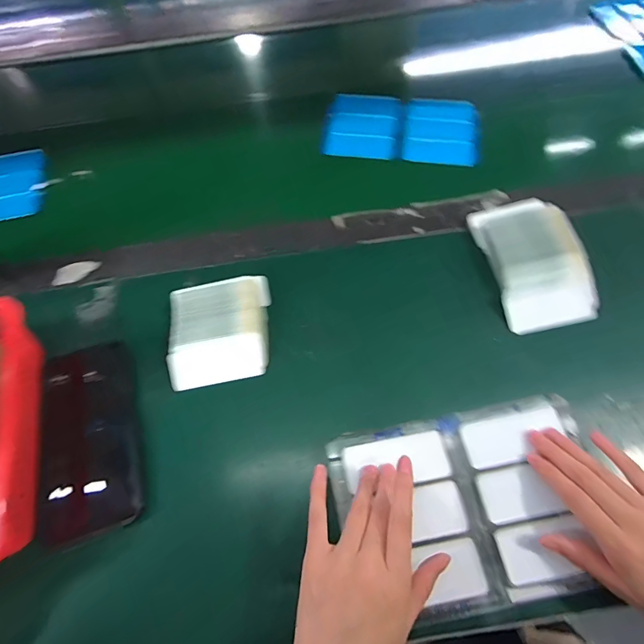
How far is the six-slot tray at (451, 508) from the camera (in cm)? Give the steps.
Opposite edges: (330, 483), (578, 433)
Actual span ≈ 19.9 cm
Apparent span = √((578 - 330)² + (483 - 433)²) = 253 px
Focal length ≈ 380 px
Distance = focal length × actual span / apparent span = 380 × 19.9 / 253 = 29.9 cm
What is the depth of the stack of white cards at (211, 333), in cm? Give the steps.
Opposite edges: (220, 280), (220, 384)
Actual span ≈ 10.0 cm
Apparent span = 384 - 280 = 104 px
Distance = focal length × actual span / apparent span = 380 × 10.0 / 104 = 36.5 cm
